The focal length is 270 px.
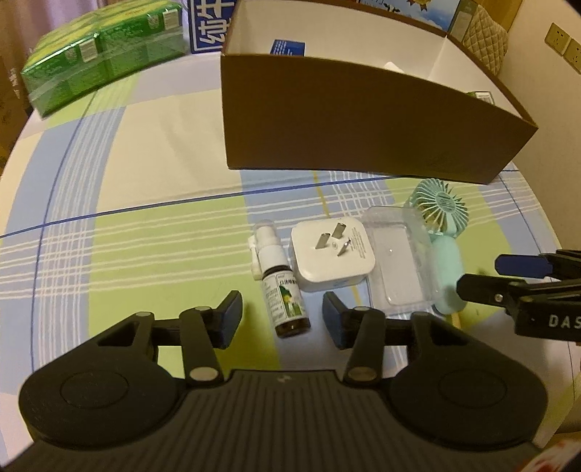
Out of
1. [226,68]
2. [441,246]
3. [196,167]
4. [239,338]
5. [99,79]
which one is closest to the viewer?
[226,68]

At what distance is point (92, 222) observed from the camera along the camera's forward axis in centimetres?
20.7

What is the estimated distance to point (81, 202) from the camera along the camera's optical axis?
21.5 cm

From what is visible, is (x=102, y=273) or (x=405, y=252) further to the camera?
(x=405, y=252)

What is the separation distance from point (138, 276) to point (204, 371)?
0.532ft

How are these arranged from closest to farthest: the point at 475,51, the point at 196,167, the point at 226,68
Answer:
the point at 226,68 < the point at 196,167 < the point at 475,51

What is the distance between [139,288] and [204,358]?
15.1 centimetres

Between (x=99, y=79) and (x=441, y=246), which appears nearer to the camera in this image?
(x=441, y=246)

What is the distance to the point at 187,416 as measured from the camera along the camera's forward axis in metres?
0.045

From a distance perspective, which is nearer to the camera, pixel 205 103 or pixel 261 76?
pixel 261 76

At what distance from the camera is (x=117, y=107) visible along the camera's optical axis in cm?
28.5

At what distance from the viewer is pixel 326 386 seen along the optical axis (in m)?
0.056

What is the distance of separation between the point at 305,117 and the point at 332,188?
78 mm

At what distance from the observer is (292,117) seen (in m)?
0.200

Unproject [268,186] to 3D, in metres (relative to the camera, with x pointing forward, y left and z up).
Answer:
(0.247, 0.015, 0.041)

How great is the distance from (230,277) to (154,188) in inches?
4.51

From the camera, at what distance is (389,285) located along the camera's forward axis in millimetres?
207

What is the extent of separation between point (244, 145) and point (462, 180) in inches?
10.39

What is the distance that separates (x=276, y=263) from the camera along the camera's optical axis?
0.189m

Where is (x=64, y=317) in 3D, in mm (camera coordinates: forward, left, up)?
(163, 184, -72)

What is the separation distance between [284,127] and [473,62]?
1.089ft

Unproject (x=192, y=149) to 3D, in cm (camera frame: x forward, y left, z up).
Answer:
(25.9, 9.4, 8.4)

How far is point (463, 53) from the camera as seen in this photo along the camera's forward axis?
28.2 cm
